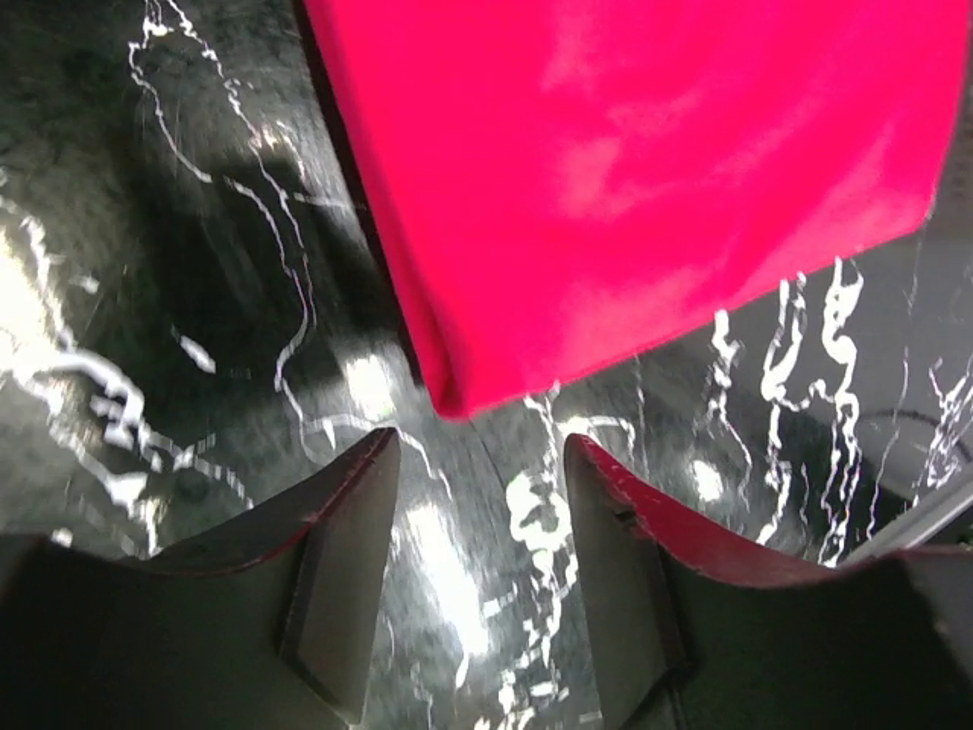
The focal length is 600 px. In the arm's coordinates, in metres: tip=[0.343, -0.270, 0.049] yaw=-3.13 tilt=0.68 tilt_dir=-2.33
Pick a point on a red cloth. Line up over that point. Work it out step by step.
Red cloth: at (593, 175)
Where the gripper would land: (442, 411)
Offset right in the picture ≈ 0.039 m
Offset up in the picture ≈ 0.064 m
Picture right, in the arm's axes = (cos(yaw), sin(yaw)) = (cos(-3.13), sin(-3.13)) = (-1.000, -0.012)
Picture up, in the arm's axes = (-sin(yaw), cos(yaw)) = (0.012, -1.000)
Move = offset right × picture right + offset up × picture up = 0.039 × (-1.000, -0.012) + 0.064 × (0.012, -1.000) = (-0.038, -0.064) m
Target = tip + move = (0.343, -0.270) + (-0.038, -0.064) = (0.305, -0.334) m
Length of the move = √((-0.038)² + (-0.064)²) = 0.074 m
Lined up already (within 0.02 m)? 0.074 ≥ 0.02, so no
